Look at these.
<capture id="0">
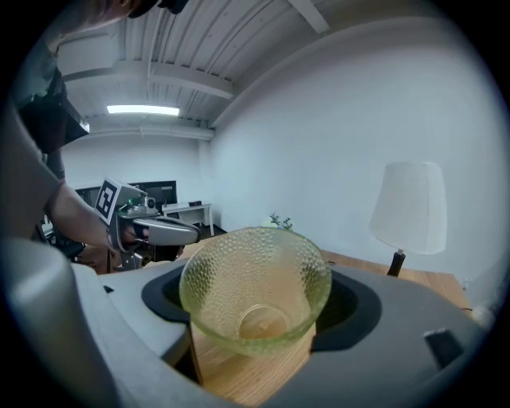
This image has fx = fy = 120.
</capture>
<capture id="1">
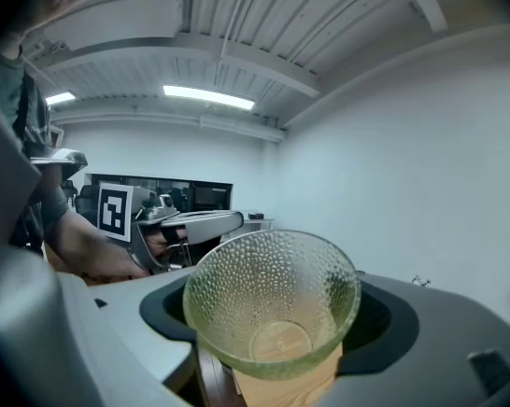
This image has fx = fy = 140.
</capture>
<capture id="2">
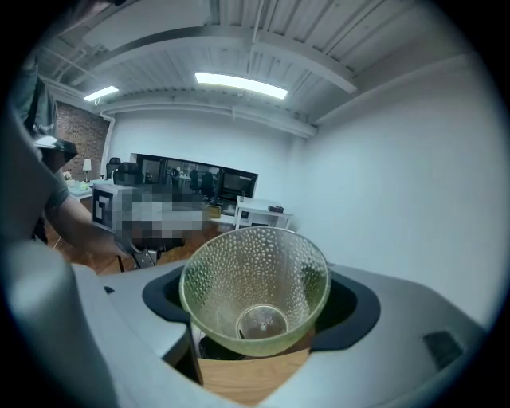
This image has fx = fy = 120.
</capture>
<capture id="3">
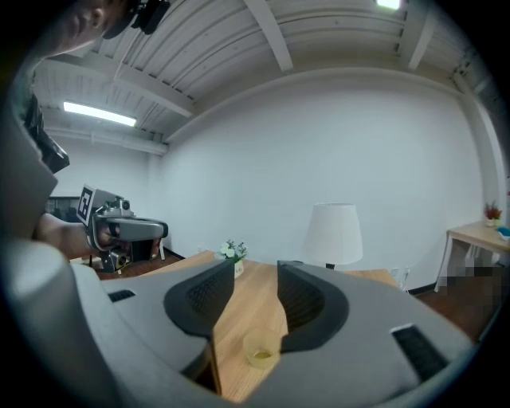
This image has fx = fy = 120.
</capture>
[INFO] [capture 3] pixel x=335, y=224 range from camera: 0.26 m
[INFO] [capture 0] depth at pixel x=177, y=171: 2.46 m
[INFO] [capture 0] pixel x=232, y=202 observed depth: 1.95 m
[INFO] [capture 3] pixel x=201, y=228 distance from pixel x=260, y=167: 1.13 m
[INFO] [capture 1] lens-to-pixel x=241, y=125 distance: 2.06 m
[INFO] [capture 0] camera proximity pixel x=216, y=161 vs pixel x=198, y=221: pixel x=216, y=161
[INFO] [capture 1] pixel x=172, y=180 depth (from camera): 2.58 m
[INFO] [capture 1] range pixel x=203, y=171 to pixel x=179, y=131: 0.92 m
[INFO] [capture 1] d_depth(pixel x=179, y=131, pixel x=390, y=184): 1.60 m
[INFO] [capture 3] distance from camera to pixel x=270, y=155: 1.06 m
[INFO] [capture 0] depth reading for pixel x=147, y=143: 1.97 m
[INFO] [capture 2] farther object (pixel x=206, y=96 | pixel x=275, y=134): pixel x=275, y=134
